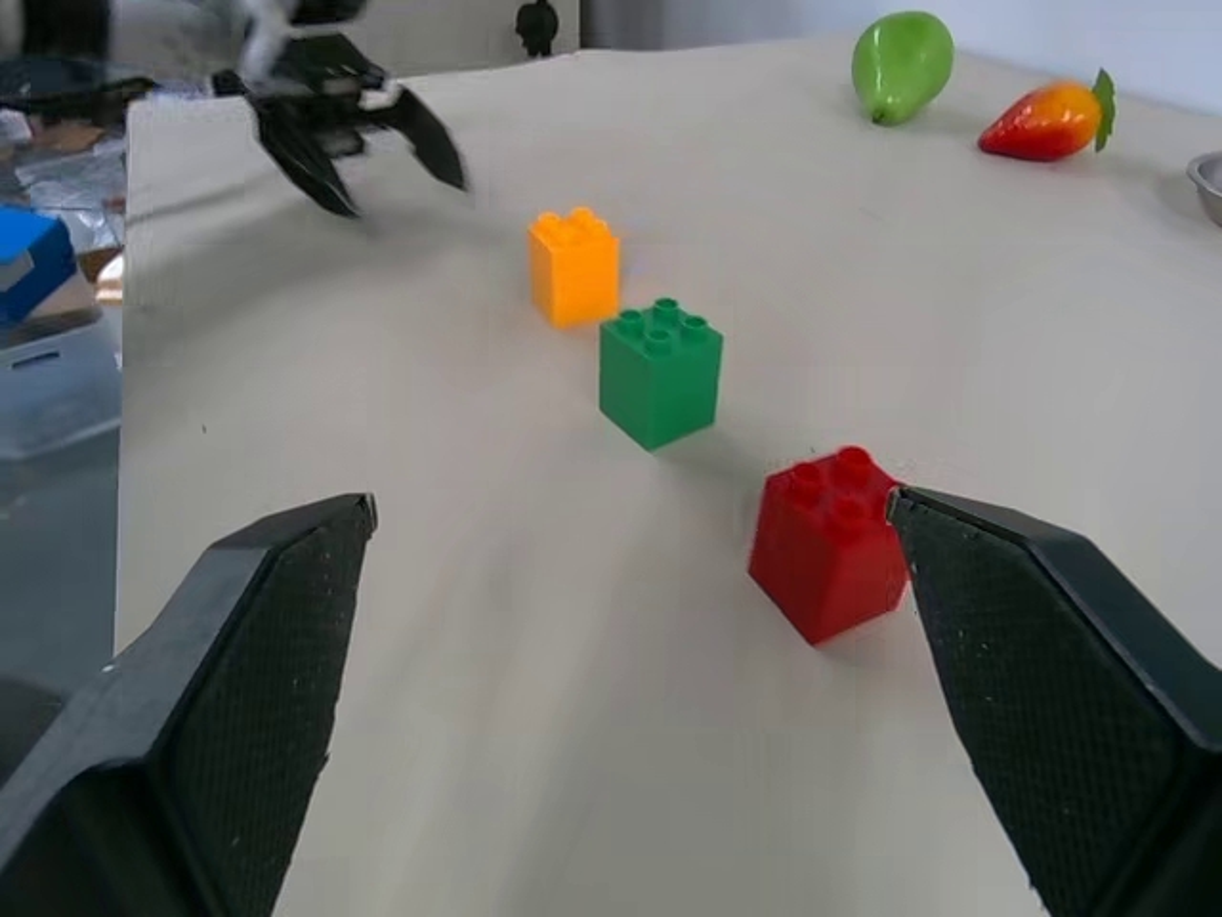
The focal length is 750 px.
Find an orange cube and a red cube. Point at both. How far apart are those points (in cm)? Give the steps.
Orange cube: at (575, 249), depth ≈ 32.2 cm
Red cube: at (829, 564), depth ≈ 18.9 cm
Difference across the image ≈ 13.4 cm
Depth difference = 32.2 - 18.9 = 13.3 cm
Straight-line distance = sqrt(difference across the image^2 + depth difference^2) = sqrt(13.4^2 + 13.3^2) = 18.9 cm
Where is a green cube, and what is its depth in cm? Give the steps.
Location: (659, 354)
Edges: (661, 300), (661, 446)
Size in the image = 446 - 300 = 146 px
Actual size ≈ 5.2 cm
Depth = focal length * actual size / size in the image = 750 * 5.2 / 146 = 26.7 cm
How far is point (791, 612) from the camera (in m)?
0.210
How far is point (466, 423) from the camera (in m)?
0.288
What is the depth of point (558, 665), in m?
0.202
